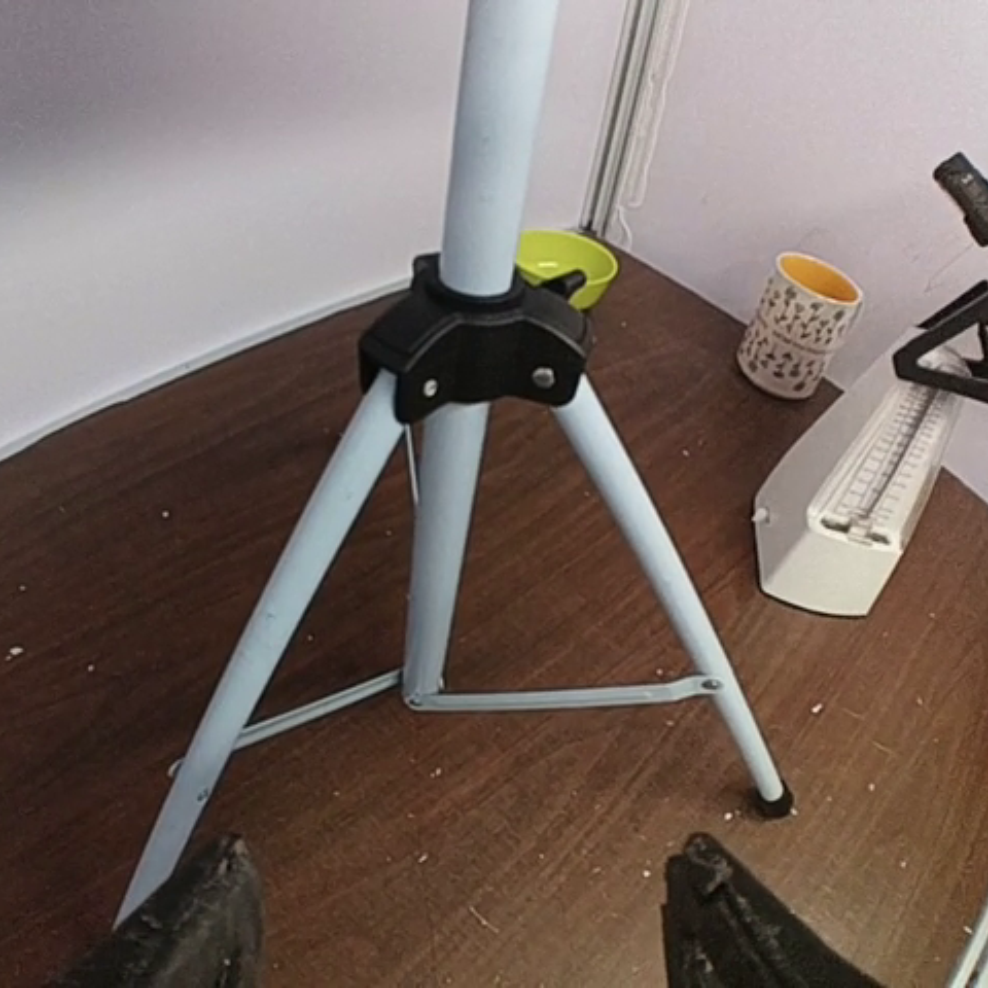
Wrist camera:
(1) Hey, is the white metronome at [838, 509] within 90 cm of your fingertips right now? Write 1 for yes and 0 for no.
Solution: 1
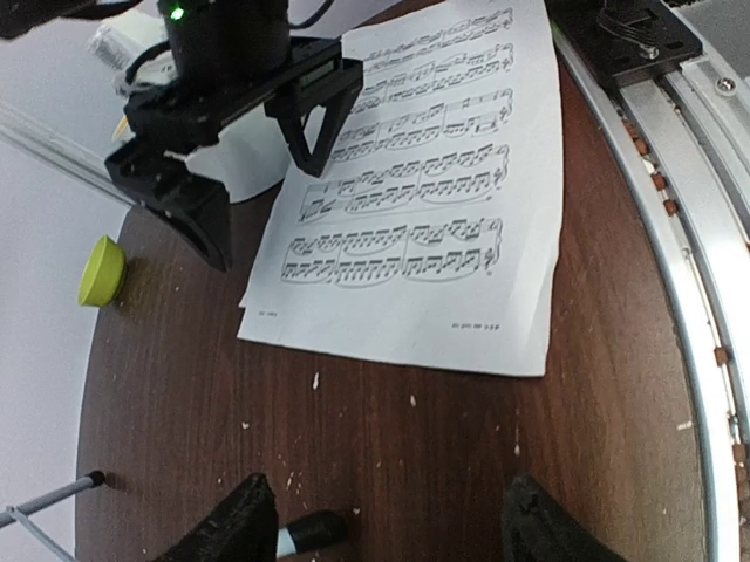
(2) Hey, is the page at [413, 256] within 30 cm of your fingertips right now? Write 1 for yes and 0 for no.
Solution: 1
